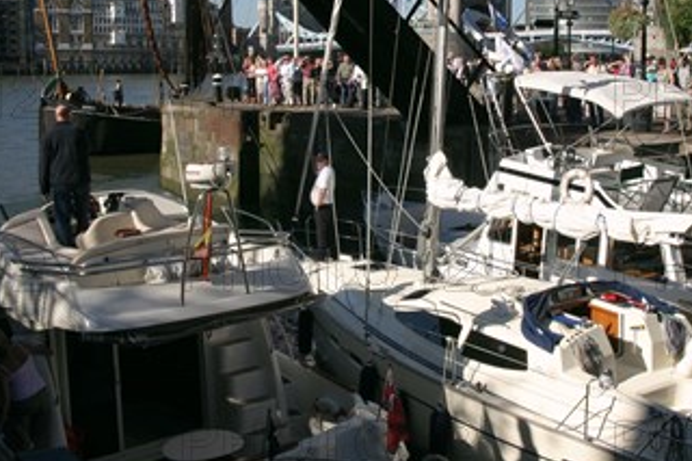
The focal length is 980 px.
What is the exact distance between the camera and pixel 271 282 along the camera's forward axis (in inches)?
345

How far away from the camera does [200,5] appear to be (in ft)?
82.1

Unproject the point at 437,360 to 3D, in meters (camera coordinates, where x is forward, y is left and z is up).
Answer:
(9.96, -0.93, -1.30)

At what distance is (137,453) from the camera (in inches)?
328

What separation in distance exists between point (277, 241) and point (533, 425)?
9.50 ft

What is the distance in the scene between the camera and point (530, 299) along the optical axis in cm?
971

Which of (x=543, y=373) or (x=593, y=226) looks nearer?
(x=543, y=373)

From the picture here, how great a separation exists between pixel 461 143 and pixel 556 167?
789 cm

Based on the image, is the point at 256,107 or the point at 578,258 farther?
the point at 256,107

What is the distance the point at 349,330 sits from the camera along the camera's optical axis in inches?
439

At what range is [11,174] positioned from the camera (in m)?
32.0

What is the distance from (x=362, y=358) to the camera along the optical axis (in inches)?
429

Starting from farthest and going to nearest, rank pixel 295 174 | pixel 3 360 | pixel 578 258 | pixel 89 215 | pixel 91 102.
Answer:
pixel 91 102, pixel 295 174, pixel 578 258, pixel 89 215, pixel 3 360

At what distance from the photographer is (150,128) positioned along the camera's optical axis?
110 ft

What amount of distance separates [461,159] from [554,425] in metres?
13.2

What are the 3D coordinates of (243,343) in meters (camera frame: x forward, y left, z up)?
(8.95, 0.92, -1.00)

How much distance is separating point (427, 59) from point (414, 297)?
8.79m

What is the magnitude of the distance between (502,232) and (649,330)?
4.00m

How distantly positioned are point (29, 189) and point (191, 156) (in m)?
6.36

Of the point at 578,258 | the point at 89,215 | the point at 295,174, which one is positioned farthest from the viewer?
the point at 295,174

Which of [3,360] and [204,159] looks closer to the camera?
[3,360]

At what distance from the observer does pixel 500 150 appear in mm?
15610

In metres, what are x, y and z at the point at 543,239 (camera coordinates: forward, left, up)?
(12.80, -2.60, -0.11)
